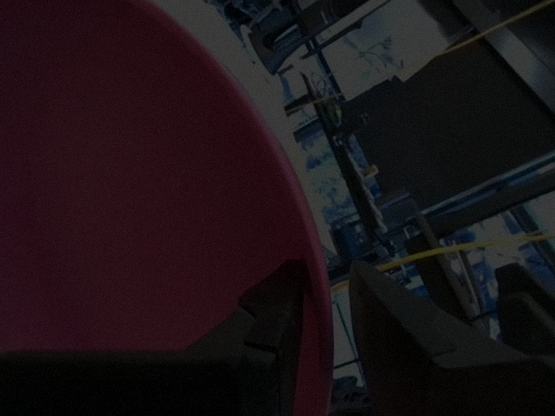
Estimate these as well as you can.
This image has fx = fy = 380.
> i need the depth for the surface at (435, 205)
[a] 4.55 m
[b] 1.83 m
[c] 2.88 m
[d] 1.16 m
c
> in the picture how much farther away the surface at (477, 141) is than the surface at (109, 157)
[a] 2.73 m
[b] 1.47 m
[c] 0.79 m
a
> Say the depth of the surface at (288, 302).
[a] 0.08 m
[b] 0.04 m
a
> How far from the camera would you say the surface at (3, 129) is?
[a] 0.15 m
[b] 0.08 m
a
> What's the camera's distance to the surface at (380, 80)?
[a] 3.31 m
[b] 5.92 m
a
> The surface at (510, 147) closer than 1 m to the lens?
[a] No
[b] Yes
a
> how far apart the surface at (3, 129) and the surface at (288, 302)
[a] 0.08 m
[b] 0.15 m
b
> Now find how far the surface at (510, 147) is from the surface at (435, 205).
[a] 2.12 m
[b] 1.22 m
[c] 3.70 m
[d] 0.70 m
d
